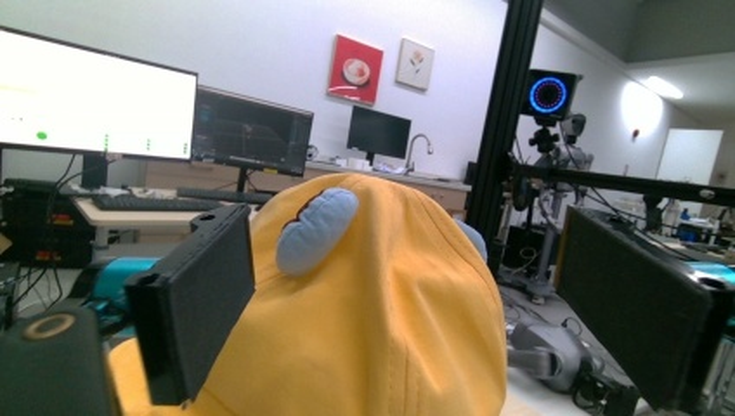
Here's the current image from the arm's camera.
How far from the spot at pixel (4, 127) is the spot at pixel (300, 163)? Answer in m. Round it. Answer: Around 1.1 meters
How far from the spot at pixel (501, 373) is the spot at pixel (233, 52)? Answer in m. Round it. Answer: Around 3.1 meters
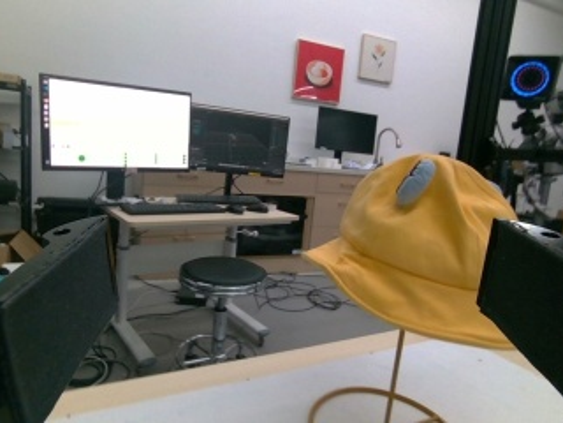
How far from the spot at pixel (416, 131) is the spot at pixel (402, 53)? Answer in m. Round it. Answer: Around 0.8 meters
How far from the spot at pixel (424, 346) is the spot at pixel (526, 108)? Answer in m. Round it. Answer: Around 0.9 meters
